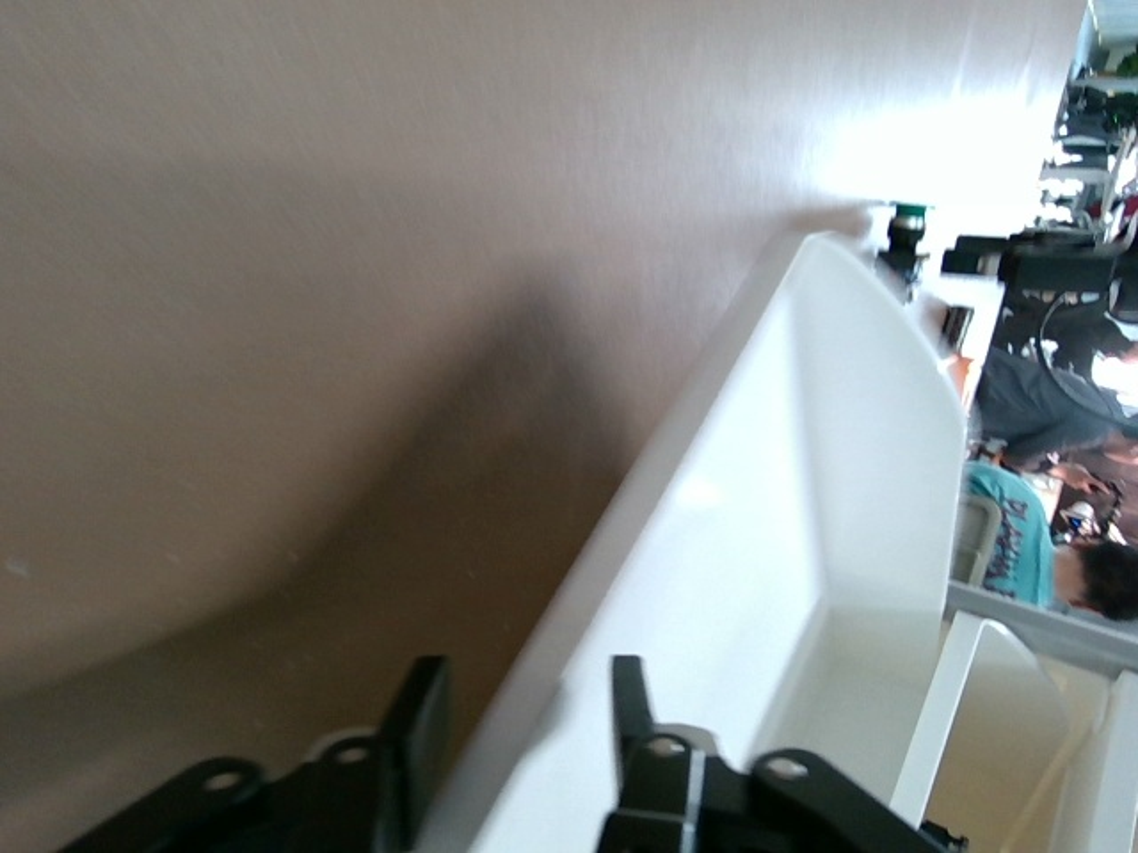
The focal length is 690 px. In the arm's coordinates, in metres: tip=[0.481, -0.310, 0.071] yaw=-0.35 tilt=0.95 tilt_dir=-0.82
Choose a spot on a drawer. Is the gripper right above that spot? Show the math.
Drawer: at (801, 500)
Where the gripper would land: (335, 569)
Offset right in the picture ≈ 0.196 m
Offset up in the picture ≈ -0.047 m, ignoring height (the point only appears above the landing spot because of the viewpoint)
Picture right, in the arm's axes = (cos(yaw), sin(yaw)) = (cos(-0.35), sin(-0.35)) = (0.939, -0.343)
Picture up, in the arm's axes = (-sin(yaw), cos(yaw)) = (0.343, 0.939)
Move = offset right × picture right + offset up × picture up = 0.196 × (0.939, -0.343) + (-0.047) × (0.343, 0.939) = (0.168, -0.111) m
New position = tip + move = (0.481, -0.310) + (0.168, -0.111) = (0.649, -0.421) m
Length of the move = √(0.168² + (-0.111)²) = 0.201 m
Lined up (within 0.02 m)? 0.201 ≥ 0.02, so no
